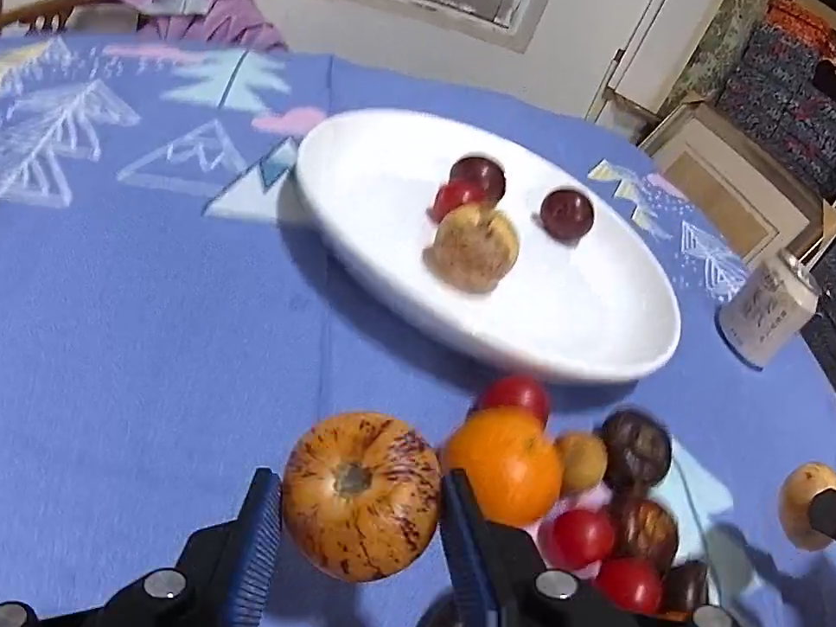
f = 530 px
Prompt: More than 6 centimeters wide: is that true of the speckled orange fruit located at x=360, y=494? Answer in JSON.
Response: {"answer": false}

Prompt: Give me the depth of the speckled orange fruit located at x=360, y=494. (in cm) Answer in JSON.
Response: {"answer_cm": 10.9}

